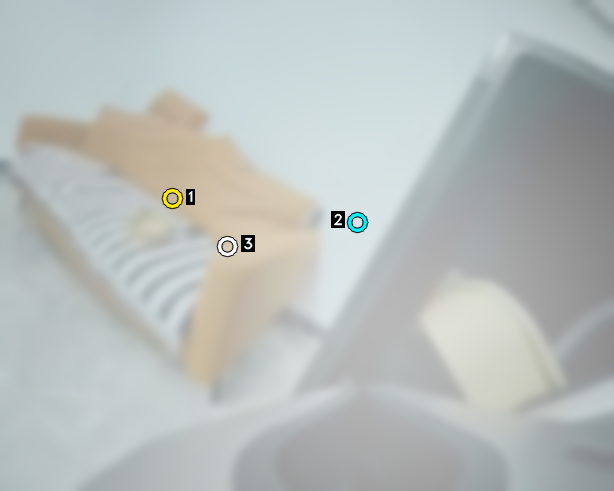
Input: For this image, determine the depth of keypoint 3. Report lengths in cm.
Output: About 46.3 centimetres.
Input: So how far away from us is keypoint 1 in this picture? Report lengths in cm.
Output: About 92.0 centimetres.
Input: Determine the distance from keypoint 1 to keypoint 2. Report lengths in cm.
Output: About 79.2 centimetres.
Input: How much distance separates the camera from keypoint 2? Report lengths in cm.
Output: About 99.6 centimetres.
